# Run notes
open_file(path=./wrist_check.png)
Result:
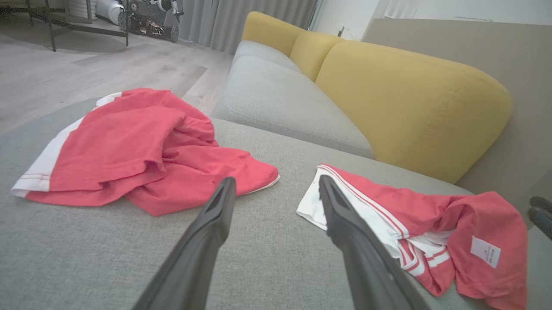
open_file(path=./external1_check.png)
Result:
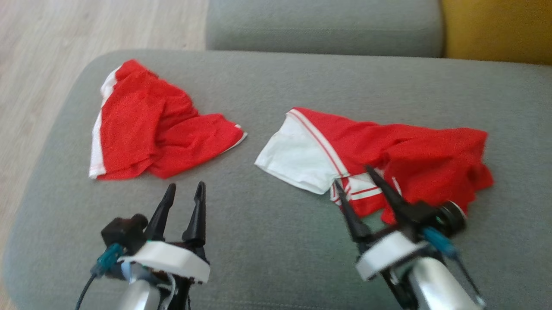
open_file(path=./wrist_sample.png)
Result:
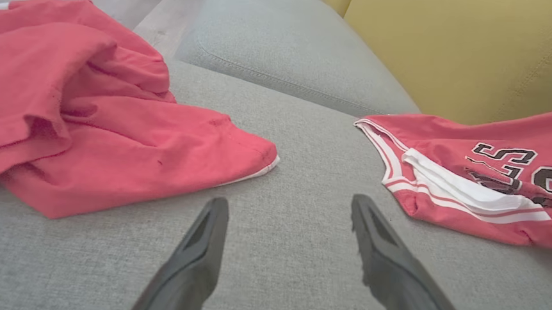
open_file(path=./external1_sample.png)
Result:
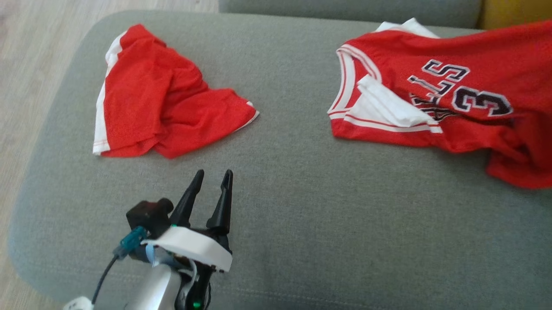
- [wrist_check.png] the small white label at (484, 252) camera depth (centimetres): 24.4
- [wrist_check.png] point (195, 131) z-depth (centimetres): 27.2
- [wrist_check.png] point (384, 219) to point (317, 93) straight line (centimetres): 89.7
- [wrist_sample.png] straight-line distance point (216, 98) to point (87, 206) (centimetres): 19.2
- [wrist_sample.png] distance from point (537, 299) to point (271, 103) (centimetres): 32.9
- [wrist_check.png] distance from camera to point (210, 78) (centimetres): 193.6
